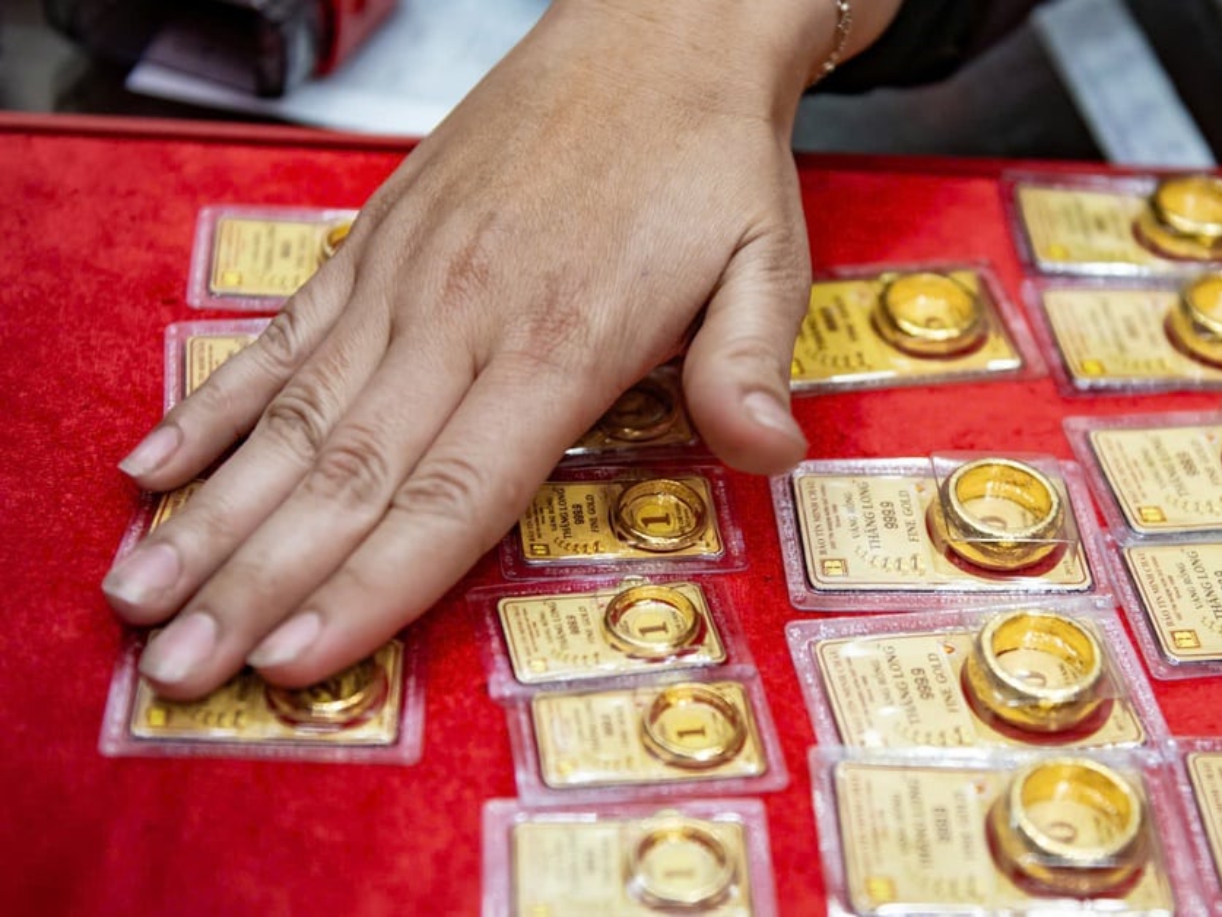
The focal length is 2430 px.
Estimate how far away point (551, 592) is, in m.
0.386
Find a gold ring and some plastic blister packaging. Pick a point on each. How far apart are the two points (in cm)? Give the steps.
Gold ring: at (1069, 827), depth ≈ 36.2 cm
Plastic blister packaging: at (978, 679), depth ≈ 37.7 cm
Difference across the image ≈ 2.4 cm
Depth difference = 37.7 - 36.2 = 1.5 cm
Total distance = √(difference across the image² + depth difference²) = √(2.4² + 1.5²) = 2.8 cm
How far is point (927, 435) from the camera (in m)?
0.430
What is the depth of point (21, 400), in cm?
40.1
